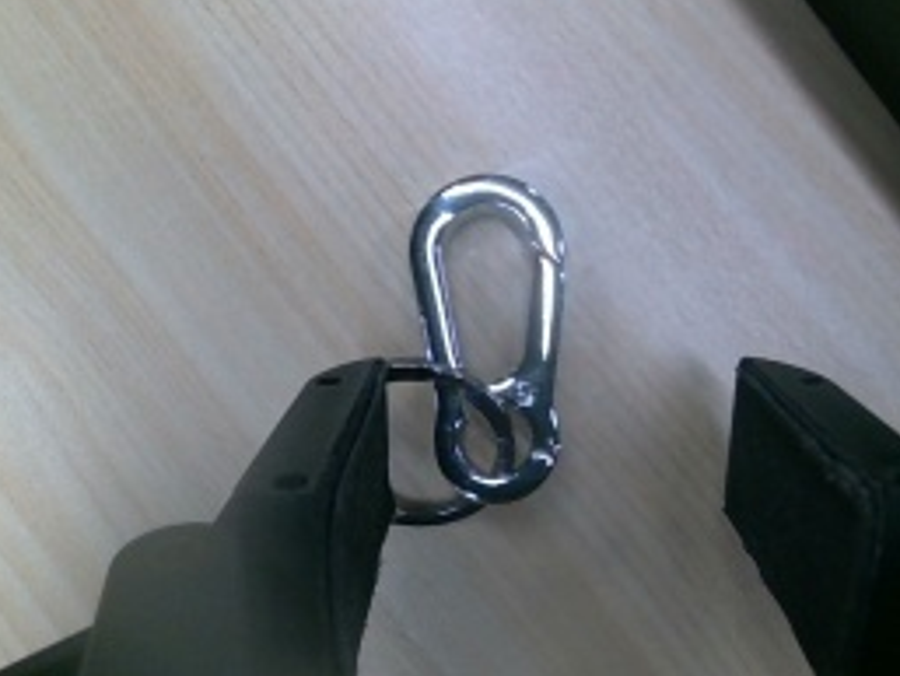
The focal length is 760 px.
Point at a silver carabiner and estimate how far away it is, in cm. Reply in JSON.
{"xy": [485, 197], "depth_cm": 11.7}
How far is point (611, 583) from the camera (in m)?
0.121
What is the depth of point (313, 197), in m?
0.121
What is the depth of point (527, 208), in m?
0.117
